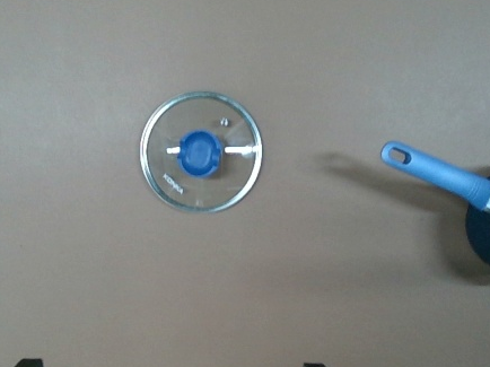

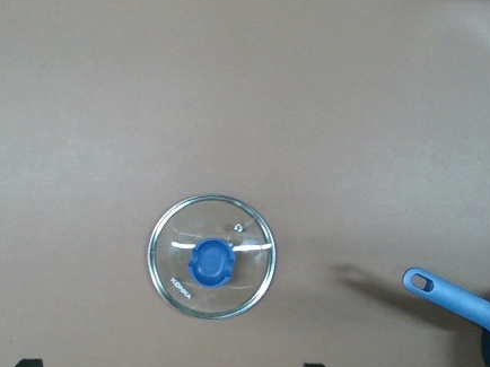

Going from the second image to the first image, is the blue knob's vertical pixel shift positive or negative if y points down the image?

negative

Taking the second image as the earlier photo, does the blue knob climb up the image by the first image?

yes

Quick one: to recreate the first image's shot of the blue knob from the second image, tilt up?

no

